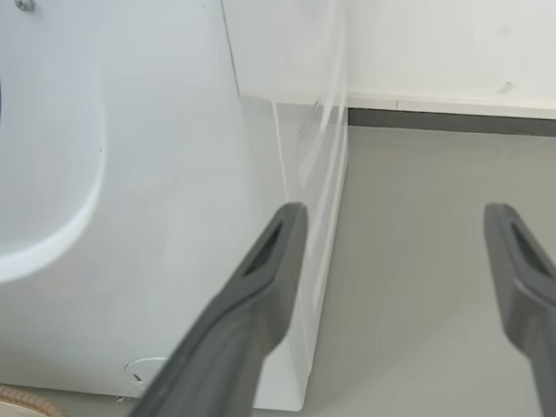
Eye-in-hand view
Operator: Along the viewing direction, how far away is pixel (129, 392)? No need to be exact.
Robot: 54 cm
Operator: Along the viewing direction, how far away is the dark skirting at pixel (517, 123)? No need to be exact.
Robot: 82 cm
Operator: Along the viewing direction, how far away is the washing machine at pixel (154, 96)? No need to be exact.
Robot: 24 cm
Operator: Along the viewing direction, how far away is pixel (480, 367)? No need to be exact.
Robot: 53 cm
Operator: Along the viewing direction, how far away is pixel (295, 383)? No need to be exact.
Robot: 46 cm
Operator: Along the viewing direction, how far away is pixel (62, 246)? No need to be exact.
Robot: 36 cm
